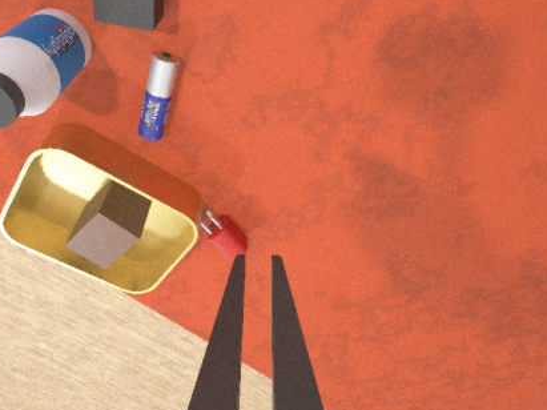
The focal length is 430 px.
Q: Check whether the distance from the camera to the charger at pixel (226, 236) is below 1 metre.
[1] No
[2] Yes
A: 2
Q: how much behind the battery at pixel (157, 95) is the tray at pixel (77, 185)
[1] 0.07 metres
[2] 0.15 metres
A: 1
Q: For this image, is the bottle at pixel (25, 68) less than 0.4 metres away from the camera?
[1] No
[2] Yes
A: 2
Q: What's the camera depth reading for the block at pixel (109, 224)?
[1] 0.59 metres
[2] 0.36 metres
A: 2
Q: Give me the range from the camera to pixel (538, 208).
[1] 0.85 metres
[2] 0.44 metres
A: 2
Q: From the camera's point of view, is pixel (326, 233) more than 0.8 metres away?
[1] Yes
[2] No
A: 2
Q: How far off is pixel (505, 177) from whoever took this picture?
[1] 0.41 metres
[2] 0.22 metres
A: 1
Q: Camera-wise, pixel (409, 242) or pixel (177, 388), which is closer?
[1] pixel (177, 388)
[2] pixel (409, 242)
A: 2
